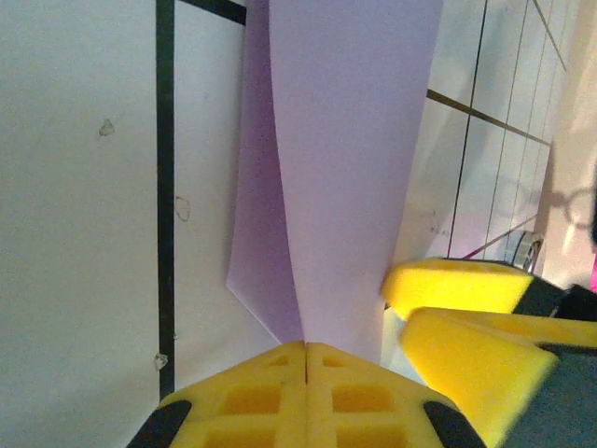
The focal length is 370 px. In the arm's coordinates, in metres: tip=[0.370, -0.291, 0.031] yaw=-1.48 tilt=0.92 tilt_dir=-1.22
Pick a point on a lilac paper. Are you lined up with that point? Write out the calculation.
Lilac paper: at (259, 273)
Spot straight below the gripper: (247, 334)
Error right in the picture ≈ 0.005 m
Error up in the picture ≈ 0.018 m
Picture right, in the arm's axes = (cos(yaw), sin(yaw)) = (cos(-1.48), sin(-1.48)) = (0.091, -0.996)
Picture up, in the arm's axes = (-sin(yaw), cos(yaw)) = (0.996, 0.091)
Move = error right × picture right + error up × picture up = 0.005 × (0.091, -0.996) + 0.018 × (0.996, 0.091) = (0.018, -0.003) m
New position = tip + move = (0.370, -0.291) + (0.018, -0.003) = (0.388, -0.294) m
Length of the move = √(0.018² + (-0.003)²) = 0.018 m
Lined up (within 0.02 m)? 0.018 < 0.02, so yes
